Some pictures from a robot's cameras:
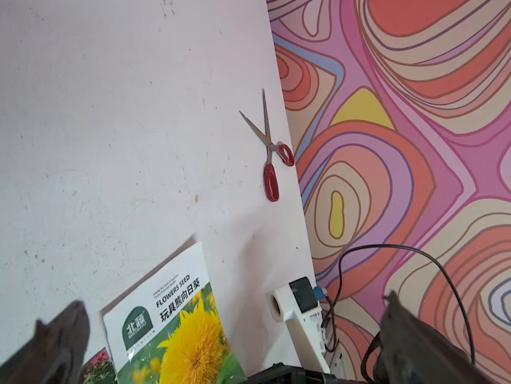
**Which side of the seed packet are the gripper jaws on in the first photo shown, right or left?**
right

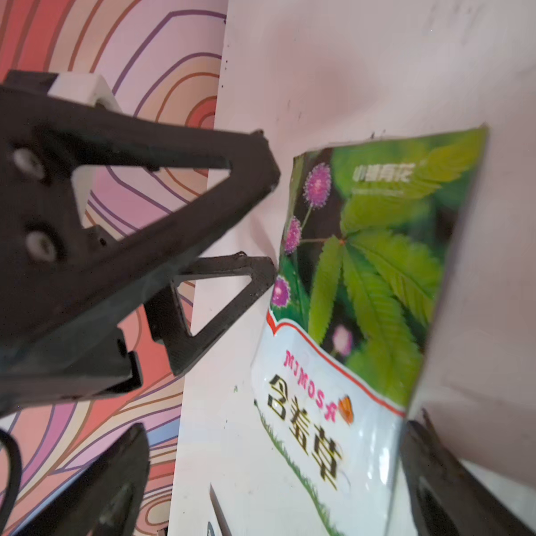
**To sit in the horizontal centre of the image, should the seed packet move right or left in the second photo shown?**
left

